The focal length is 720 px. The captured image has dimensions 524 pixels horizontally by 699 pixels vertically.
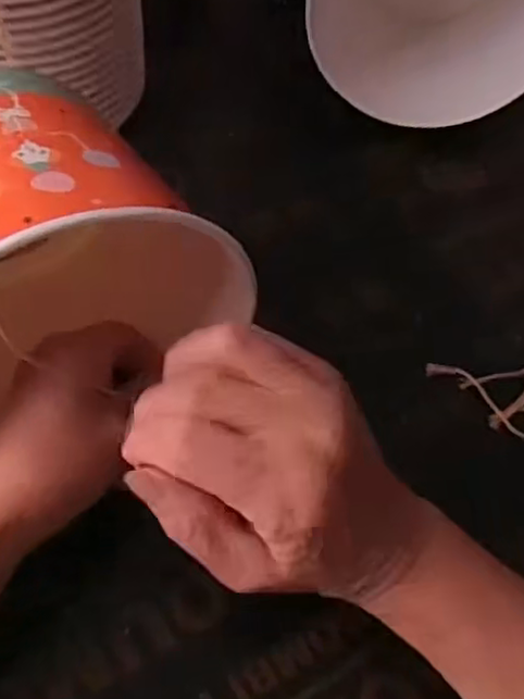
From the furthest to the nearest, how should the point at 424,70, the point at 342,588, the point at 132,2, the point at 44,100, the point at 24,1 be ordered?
the point at 424,70, the point at 132,2, the point at 24,1, the point at 44,100, the point at 342,588

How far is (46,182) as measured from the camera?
0.884 feet

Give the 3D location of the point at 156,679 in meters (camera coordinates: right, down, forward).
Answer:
(-0.048, 0.149, 0.323)

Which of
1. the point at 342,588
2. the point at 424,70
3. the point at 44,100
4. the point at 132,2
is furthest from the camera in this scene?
the point at 424,70

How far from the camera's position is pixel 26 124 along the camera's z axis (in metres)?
0.299

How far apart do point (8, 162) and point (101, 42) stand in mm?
202

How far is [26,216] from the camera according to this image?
257 millimetres

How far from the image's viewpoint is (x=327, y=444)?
284 millimetres

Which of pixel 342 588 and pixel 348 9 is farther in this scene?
pixel 348 9

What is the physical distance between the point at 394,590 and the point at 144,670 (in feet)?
0.409

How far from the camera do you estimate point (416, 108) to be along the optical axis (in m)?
0.510

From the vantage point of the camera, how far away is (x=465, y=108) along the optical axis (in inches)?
19.44

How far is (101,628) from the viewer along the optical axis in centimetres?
33.2

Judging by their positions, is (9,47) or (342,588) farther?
(9,47)

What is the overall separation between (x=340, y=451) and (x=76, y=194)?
14.1cm

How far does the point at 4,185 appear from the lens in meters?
0.270

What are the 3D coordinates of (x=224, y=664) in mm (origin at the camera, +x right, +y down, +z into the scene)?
(-17, 143, 326)

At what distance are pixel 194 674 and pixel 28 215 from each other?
213 millimetres

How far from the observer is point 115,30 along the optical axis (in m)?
0.451

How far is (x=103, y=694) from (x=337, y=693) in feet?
0.344

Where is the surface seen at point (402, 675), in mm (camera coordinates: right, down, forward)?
(64, 149, 330)

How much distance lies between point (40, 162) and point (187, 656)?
0.739ft

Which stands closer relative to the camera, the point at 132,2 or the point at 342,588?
the point at 342,588
